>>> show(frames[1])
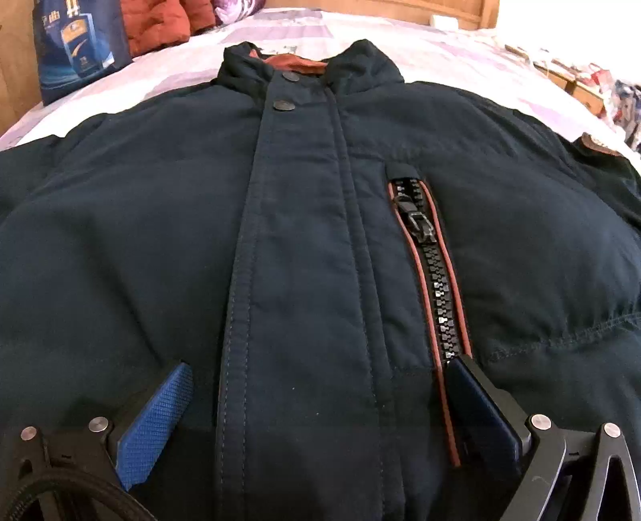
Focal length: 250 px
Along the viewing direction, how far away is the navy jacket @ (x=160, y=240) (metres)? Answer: 0.116 m.
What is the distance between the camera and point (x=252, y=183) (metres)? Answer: 0.134 m.
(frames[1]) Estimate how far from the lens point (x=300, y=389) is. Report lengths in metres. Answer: 0.087 m.
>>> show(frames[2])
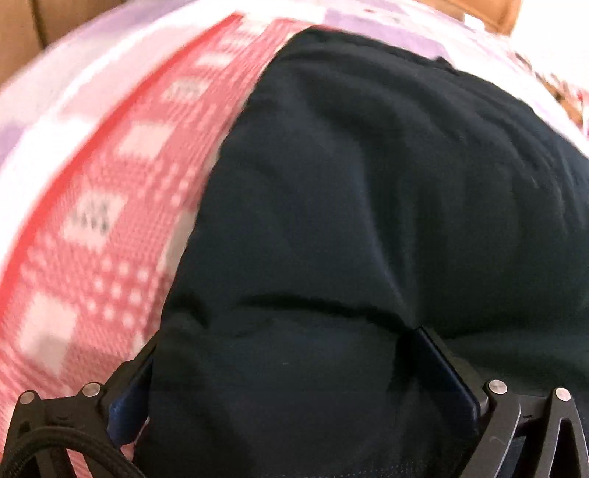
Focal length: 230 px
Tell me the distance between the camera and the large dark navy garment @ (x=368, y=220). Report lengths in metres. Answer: 0.109 m.
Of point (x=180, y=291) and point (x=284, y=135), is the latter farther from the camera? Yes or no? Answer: Yes.
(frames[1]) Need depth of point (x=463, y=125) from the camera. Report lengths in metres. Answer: 0.174 m.
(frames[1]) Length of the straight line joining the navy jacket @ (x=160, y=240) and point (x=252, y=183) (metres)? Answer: 0.060 m.
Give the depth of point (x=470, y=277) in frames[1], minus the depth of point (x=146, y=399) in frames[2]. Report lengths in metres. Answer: 0.052 m.
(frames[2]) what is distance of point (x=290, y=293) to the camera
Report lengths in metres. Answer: 0.096 m.
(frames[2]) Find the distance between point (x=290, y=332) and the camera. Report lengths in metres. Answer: 0.093 m.
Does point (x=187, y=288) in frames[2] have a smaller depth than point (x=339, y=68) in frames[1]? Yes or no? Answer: Yes.
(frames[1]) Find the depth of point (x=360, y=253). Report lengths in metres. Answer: 0.118 m.
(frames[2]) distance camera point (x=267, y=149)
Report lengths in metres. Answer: 0.112 m.
